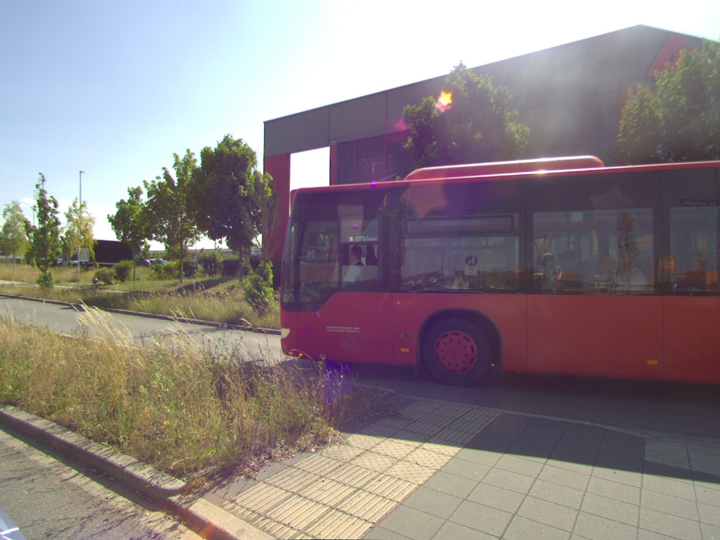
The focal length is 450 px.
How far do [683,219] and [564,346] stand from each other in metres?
3.51

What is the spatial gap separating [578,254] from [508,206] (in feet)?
8.41

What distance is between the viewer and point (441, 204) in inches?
241

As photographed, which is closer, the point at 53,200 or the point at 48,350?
the point at 48,350

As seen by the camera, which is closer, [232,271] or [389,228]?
[389,228]

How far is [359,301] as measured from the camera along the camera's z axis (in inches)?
246

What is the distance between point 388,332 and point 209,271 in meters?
29.1

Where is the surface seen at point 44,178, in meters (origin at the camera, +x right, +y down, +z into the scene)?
(-16.26, -4.59, 22.06)

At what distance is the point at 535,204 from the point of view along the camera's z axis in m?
5.88

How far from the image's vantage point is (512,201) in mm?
5926

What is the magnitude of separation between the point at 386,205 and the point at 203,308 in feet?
33.1

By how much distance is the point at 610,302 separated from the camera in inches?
221

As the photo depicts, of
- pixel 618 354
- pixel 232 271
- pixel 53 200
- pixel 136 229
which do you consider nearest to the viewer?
pixel 618 354

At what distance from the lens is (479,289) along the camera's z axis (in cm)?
589

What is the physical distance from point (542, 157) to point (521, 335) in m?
2.30

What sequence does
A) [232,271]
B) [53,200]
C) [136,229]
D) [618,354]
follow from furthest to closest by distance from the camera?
[232,271] > [136,229] > [53,200] > [618,354]

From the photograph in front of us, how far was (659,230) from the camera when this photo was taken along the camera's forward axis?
6.97 m

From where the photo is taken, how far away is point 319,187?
6638 mm

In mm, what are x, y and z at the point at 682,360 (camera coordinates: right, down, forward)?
(3691, 1007, 5432)

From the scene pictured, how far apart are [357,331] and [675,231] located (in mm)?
5536

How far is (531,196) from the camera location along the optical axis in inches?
237

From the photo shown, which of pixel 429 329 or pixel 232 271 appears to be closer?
pixel 429 329

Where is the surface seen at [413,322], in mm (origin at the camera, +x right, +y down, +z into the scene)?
(712, 699, 6152)
